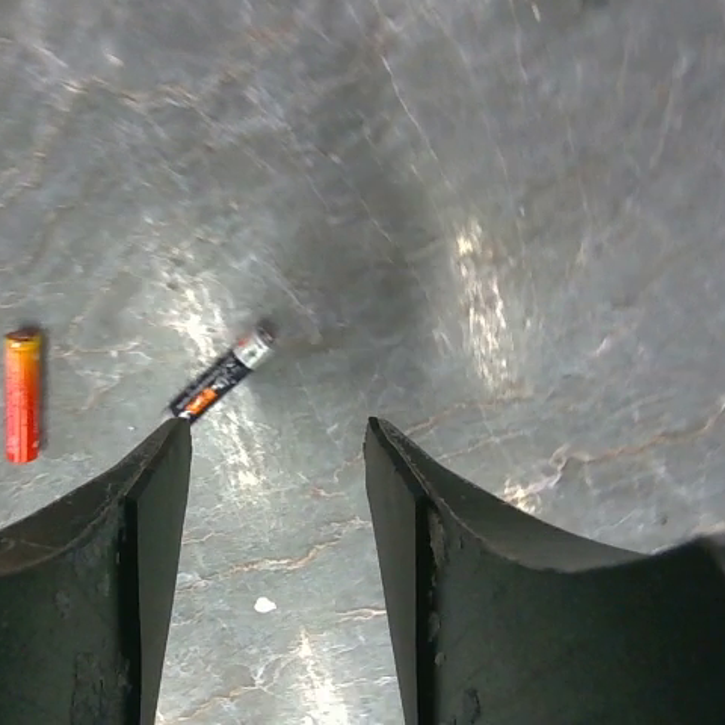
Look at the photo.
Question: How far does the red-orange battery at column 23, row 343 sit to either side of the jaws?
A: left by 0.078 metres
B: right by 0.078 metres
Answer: A

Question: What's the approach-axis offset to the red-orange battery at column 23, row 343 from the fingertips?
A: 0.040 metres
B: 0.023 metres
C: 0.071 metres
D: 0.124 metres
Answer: A

